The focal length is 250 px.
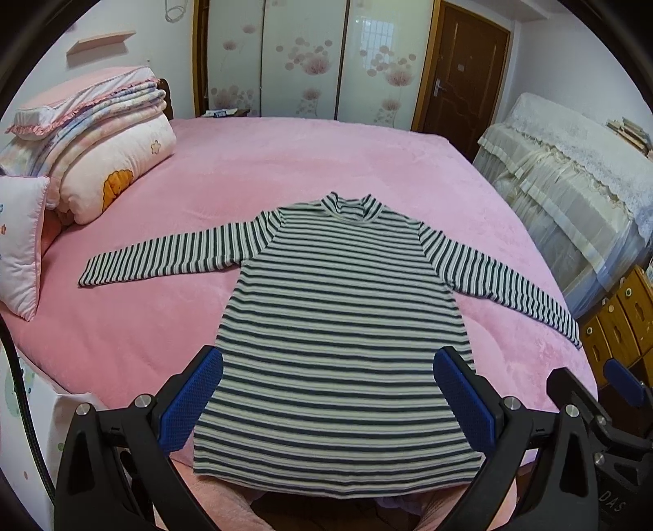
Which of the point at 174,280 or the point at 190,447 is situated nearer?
the point at 190,447

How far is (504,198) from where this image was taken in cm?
127.3

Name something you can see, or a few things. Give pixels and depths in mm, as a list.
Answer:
- pink bed [286, 163]: 834 mm

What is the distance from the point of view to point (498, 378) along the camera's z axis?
1.121 feet

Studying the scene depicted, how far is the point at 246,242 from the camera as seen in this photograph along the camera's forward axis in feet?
1.699

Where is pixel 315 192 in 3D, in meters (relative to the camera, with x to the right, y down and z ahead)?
(-0.027, -0.243, 0.695)

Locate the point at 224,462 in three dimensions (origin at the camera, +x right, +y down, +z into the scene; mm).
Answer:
(-132, 244, 245)

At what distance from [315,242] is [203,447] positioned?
0.432 meters

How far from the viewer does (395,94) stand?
170.3cm

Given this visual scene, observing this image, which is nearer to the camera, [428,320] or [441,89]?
[428,320]

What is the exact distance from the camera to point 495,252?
0.574m

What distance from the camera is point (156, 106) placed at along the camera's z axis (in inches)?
26.79

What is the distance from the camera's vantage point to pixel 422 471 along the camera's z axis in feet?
0.826

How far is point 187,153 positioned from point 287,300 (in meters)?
0.970

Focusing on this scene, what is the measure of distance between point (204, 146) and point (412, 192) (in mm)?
960

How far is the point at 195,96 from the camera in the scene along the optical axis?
1.739m

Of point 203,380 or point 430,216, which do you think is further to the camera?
point 430,216

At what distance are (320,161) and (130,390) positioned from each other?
2.942 ft
